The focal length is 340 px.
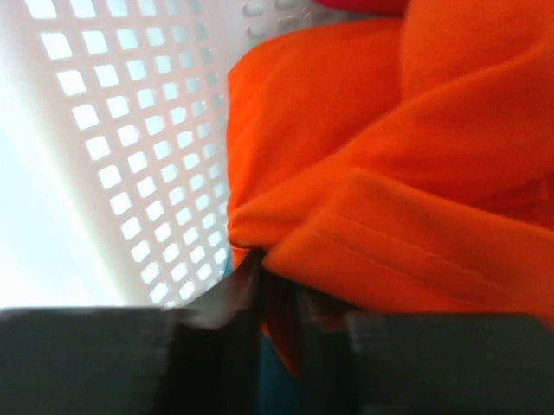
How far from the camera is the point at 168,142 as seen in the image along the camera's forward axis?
13.8 cm

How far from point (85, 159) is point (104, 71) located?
0.099 feet

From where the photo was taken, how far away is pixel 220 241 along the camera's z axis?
0.17m

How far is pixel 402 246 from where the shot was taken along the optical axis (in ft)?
0.28

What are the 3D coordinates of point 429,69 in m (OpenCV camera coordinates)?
(0.043, -0.041, 0.098)

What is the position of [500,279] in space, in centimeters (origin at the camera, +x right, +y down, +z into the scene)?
(5.4, 1.7, 8.2)

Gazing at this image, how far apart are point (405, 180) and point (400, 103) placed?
3.1cm

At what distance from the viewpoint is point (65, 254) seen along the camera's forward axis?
27.4 cm

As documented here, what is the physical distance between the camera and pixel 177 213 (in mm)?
145

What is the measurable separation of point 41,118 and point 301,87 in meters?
0.08

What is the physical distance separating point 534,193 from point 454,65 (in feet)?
0.14

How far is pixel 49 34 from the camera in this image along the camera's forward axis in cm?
9.4

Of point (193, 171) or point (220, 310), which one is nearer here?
point (220, 310)

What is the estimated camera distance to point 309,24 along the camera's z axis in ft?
0.52

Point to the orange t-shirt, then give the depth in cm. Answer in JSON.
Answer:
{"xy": [415, 156], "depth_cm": 9.3}

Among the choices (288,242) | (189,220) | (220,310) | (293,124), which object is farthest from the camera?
(189,220)

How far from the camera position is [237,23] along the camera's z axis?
0.549 ft
